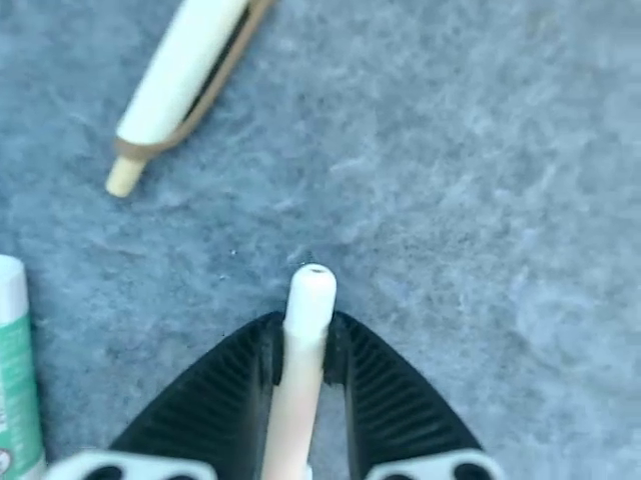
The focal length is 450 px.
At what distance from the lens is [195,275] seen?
11.3 cm

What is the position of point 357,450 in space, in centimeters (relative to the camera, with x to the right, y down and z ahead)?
(0.4, 3.8, 8.1)

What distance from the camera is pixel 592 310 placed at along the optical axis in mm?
112

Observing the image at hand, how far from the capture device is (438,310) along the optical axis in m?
0.114

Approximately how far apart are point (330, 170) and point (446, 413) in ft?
0.187

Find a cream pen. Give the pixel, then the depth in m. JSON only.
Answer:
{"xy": [181, 70], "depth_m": 0.091}

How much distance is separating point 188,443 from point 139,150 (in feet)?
0.195

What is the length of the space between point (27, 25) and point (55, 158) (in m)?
0.029

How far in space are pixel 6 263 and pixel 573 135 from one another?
0.445 feet

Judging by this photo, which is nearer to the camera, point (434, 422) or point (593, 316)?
point (434, 422)

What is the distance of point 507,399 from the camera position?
0.399 ft

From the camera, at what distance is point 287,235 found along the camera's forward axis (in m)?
0.109

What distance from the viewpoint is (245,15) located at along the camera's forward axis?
0.303 ft

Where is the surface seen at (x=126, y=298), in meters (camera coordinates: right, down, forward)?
(-0.053, 0.015, 0.117)

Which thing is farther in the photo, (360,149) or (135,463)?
(360,149)

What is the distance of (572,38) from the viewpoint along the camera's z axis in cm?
9.3

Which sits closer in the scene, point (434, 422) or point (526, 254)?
point (434, 422)

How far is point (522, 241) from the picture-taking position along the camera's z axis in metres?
0.107
